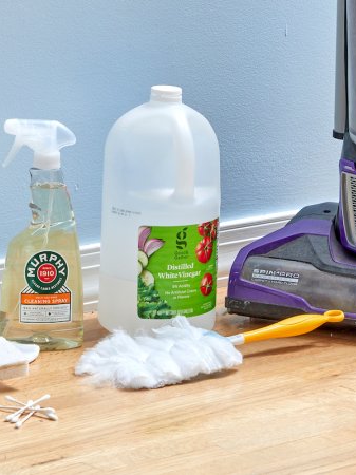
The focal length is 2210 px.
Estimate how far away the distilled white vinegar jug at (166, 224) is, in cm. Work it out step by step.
Opposite edges: (165, 85), (157, 327)
Physical span ≈ 29.0 cm
Apparent span = √((165 − 157)² + (327 − 85)²) = 242 px
Distance = focal length × physical span / apparent span = 2210 × 29.0 / 242 = 264.8 cm
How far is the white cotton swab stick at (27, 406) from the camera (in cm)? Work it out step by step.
Opposite edges: (6, 397), (50, 396)
Physical span ≈ 4.8 cm
Apparent span = √((50 − 6)² + (397 − 396)²) = 44 px
Distance = focal length × physical span / apparent span = 2210 × 4.8 / 44 = 241.1 cm
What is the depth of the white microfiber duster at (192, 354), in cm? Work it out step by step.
Opposite edges: (75, 373), (344, 314)
Physical span ≈ 32.0 cm
Apparent span = √((344 − 75)² + (373 − 314)²) = 275 px
Distance = focal length × physical span / apparent span = 2210 × 32.0 / 275 = 257.2 cm
